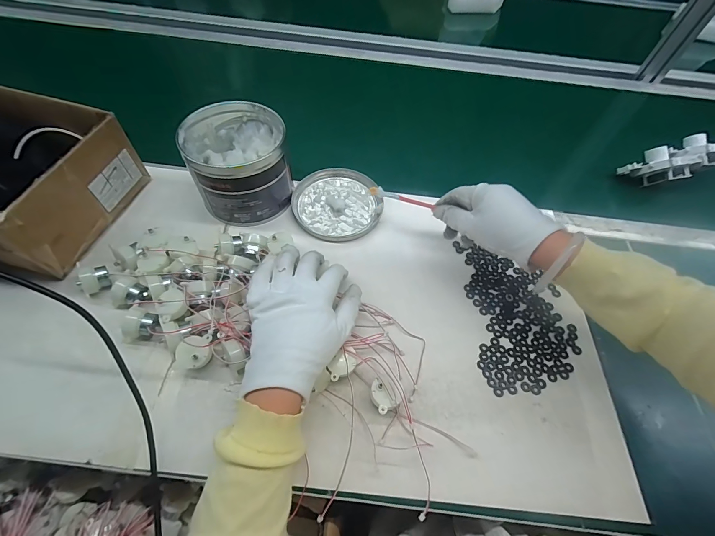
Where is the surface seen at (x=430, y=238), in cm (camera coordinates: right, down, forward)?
(10.3, -4.2, 45.5)

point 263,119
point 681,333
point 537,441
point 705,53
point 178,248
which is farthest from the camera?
point 705,53

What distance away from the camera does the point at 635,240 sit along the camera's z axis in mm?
473

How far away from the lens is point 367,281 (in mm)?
414

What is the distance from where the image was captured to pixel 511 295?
412mm

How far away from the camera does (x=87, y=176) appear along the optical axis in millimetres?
378

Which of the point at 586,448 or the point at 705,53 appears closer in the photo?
the point at 586,448

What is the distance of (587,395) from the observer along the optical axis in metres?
0.351

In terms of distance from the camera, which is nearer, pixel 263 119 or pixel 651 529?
pixel 651 529

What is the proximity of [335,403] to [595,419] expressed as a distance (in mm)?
271

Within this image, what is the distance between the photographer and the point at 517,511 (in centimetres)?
28.9

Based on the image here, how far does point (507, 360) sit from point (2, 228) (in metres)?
0.529

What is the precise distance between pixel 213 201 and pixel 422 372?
32.9cm

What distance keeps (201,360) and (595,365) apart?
43.0cm

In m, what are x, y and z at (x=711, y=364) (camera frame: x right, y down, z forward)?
(0.284, 0.078, 0.260)

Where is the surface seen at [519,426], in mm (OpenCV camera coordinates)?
(165, 161, 329)

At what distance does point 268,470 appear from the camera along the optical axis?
0.250m

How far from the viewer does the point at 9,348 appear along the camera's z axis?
0.343m

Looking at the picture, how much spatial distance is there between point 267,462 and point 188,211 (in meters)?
0.337

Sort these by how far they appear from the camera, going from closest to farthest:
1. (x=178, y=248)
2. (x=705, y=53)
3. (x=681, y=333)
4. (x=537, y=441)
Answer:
(x=681, y=333) < (x=537, y=441) < (x=178, y=248) < (x=705, y=53)

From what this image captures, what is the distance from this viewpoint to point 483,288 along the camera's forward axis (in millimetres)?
416

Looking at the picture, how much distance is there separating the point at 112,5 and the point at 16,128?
23.21 inches

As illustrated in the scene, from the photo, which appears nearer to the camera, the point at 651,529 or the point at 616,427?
the point at 651,529
